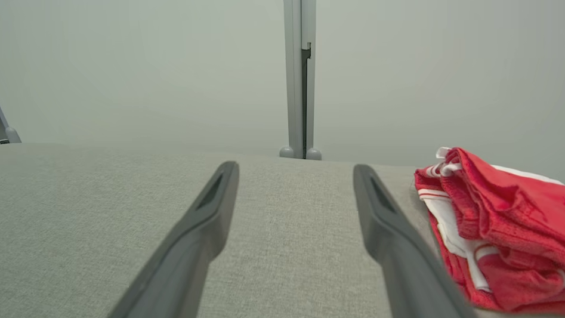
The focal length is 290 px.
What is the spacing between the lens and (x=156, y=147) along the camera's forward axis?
87.9 centimetres

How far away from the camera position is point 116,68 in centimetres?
79.3

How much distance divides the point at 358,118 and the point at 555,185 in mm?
434

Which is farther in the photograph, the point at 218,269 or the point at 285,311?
the point at 218,269

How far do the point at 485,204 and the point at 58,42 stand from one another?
102.8cm

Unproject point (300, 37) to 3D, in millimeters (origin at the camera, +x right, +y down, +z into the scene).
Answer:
(41, -272, 646)

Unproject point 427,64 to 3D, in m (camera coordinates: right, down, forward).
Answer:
(0.304, -0.200, 0.596)

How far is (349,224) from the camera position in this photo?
309 millimetres

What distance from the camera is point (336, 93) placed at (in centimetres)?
67.5

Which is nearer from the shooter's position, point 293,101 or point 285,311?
point 285,311

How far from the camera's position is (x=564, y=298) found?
0.20m

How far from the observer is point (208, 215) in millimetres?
81

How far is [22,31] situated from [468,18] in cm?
112.5

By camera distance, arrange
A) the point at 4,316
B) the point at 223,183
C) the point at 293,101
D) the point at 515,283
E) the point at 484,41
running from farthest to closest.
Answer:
the point at 293,101 → the point at 484,41 → the point at 4,316 → the point at 515,283 → the point at 223,183

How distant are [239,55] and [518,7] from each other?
22.55 inches

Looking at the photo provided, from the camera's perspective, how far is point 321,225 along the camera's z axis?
12.15 inches

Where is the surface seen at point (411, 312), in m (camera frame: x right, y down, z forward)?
(0.028, 0.033, 0.061)

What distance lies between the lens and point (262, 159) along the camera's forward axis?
18.62 inches

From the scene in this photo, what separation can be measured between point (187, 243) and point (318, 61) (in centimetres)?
63.5

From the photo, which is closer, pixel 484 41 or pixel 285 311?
pixel 285 311

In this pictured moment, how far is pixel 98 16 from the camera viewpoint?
2.416 ft

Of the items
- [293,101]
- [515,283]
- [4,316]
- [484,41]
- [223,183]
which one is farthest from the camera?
[293,101]

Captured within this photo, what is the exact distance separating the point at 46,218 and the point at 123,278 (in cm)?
15.5
